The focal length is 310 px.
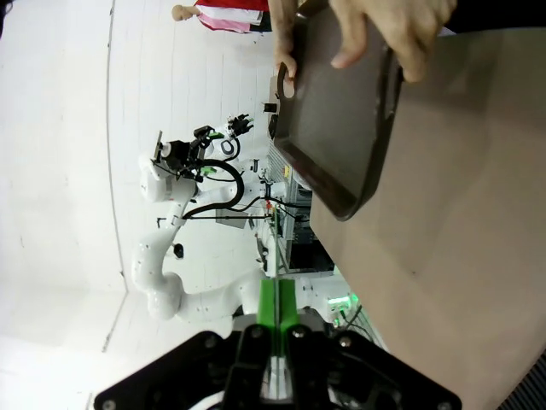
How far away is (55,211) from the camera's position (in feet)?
9.798

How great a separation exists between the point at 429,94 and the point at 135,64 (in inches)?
118.46

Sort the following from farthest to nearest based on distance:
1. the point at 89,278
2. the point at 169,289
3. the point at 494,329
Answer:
the point at 89,278 → the point at 169,289 → the point at 494,329

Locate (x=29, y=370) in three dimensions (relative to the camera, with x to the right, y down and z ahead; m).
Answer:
(-2.381, 1.533, 2.013)

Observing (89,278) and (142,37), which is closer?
(142,37)

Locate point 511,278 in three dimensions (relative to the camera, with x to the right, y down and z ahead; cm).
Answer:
(29.4, 8.1, 29.3)

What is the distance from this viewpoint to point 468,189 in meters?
0.378

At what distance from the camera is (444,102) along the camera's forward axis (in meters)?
0.416

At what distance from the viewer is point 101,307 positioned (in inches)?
123.53

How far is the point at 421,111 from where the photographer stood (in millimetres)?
477

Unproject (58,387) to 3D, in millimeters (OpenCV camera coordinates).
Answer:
(-1954, 1583, 1969)

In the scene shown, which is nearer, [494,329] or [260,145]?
[494,329]

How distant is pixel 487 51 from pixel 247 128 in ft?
5.811

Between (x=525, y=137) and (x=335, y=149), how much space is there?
0.877 ft

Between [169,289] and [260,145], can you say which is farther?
[260,145]

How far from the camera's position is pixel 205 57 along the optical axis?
271.3cm

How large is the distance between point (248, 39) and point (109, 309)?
10.968 ft

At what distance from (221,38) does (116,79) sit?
1.137m

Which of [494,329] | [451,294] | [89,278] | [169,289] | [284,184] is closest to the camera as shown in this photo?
[494,329]

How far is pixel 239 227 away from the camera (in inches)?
130.95

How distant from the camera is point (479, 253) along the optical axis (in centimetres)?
35.4

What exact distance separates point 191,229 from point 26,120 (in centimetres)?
237.8

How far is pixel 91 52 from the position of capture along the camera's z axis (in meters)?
2.481
